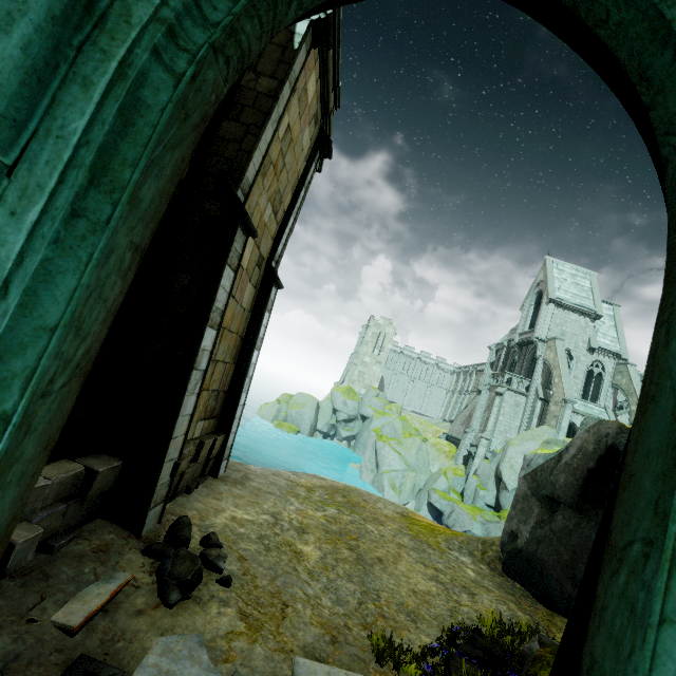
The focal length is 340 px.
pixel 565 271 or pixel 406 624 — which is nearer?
pixel 406 624

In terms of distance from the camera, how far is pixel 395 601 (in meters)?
6.75

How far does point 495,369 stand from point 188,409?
42.6 metres

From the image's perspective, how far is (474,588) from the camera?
8.23 meters

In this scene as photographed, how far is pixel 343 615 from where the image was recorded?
5.89 metres

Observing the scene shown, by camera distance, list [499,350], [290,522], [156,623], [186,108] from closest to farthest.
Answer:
[186,108] → [156,623] → [290,522] → [499,350]

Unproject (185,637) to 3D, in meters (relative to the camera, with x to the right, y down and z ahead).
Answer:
(-1.87, 3.66, 4.14)

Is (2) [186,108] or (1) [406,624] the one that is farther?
(1) [406,624]

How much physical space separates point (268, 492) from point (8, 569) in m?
6.43

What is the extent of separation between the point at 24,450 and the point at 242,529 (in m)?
7.49

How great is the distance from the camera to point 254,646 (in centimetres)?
425

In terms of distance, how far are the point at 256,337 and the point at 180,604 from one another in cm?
619

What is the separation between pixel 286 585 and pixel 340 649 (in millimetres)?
1349

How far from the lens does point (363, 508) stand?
11.5 m

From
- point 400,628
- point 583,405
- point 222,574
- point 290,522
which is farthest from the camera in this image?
point 583,405

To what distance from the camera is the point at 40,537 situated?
3.95 meters

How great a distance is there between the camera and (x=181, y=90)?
78 centimetres

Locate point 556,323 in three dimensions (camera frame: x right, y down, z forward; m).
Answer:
(21.50, -1.41, 33.31)

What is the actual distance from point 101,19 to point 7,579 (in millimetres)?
5607

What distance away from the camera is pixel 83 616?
12.3ft

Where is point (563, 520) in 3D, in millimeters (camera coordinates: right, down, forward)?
(5598, 4523, 8391)

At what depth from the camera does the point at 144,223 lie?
2.69ft

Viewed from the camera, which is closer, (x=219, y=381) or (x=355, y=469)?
(x=219, y=381)
